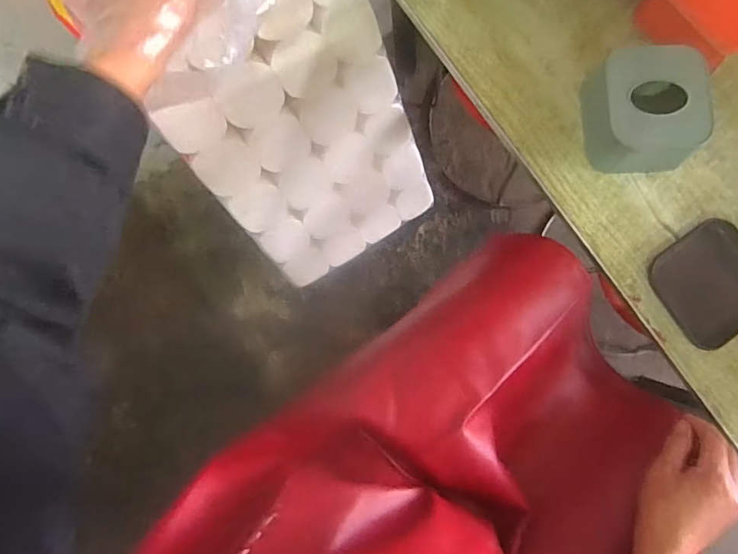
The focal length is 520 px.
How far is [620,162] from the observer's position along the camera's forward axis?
1.666ft

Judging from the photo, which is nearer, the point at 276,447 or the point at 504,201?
the point at 276,447

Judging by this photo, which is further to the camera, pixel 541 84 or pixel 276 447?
pixel 541 84

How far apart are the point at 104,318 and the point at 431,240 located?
610 millimetres

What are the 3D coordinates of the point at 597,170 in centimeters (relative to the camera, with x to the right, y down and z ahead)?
(25.3, -11.8, 54.0)

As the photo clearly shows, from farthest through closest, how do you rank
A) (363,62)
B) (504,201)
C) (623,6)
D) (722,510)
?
(504,201)
(363,62)
(623,6)
(722,510)

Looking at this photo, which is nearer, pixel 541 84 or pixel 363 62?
pixel 541 84

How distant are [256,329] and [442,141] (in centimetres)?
50.6

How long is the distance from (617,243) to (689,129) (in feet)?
0.448

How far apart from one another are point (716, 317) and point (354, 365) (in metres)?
0.389

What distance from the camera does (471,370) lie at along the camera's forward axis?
0.480 meters

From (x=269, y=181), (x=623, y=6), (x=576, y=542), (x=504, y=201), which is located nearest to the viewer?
(x=576, y=542)

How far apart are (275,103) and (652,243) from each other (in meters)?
0.495

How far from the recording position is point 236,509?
46.0 cm

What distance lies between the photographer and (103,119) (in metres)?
0.398

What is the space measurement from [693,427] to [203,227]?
2.893 ft

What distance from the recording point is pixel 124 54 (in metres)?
0.421

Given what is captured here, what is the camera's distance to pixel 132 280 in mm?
1055

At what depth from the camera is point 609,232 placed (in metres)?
0.537

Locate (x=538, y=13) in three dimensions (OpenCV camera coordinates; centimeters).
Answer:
(19.3, -30.0, 55.7)

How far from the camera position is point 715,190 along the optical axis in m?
0.528

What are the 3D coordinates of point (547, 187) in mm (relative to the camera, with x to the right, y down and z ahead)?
(197, -100, 547)

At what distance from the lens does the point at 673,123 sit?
474 millimetres
